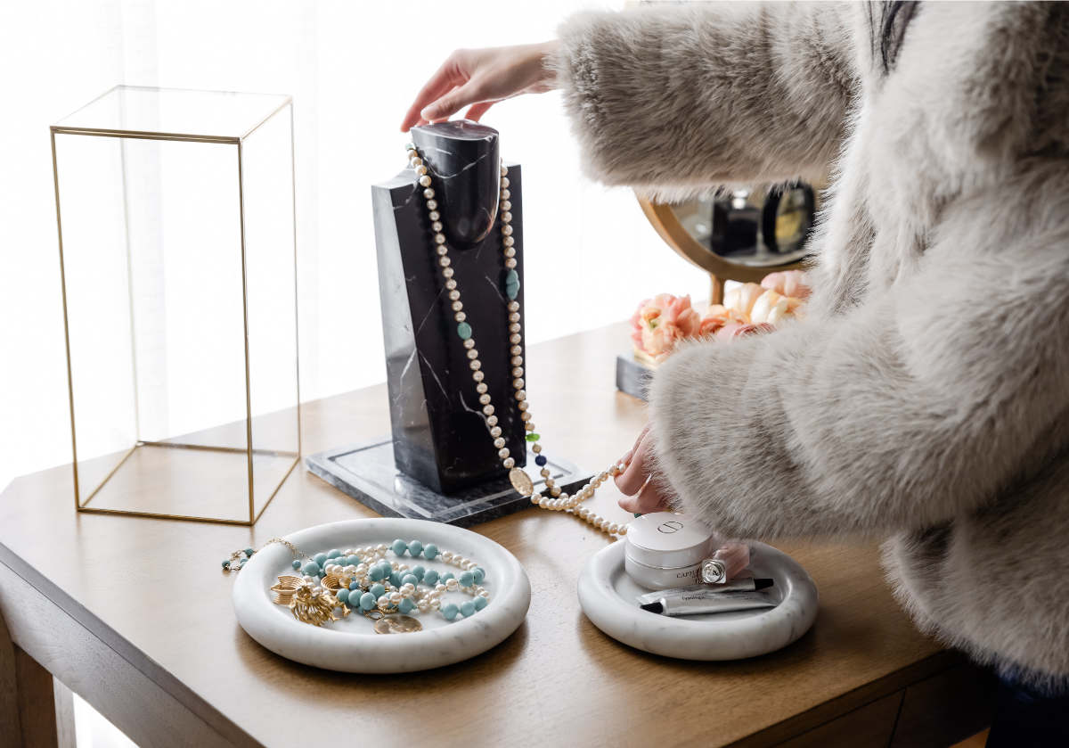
Operator: How far from the camera would you say the jar lid is? In feet, please. No need to be exact.
Robot: 4
Operator: What's the distance between the gold frame display case @ (x=178, y=300) and the white marble round tray @ (x=356, y=627)? In feet, please. No need to be exact.
Robot: 1
Operator: Which has the lower depth value, the turquoise beaded necklace @ (x=515, y=352) or the white marble round tray @ (x=356, y=627)?
Robot: white marble round tray
Operator: what depth is the cosmetic tube @ (x=711, y=603) at
In feet, please. No need to be exact.
Robot: 4
Operator: How far is the gold frame display case @ (x=178, y=300) from me, looking through this camera? In feet, please. No need to be exact.
Robot: 4
Operator: What is the depth value of the black marble necklace display stand? In feet, please. No need to be exact.
Robot: 4
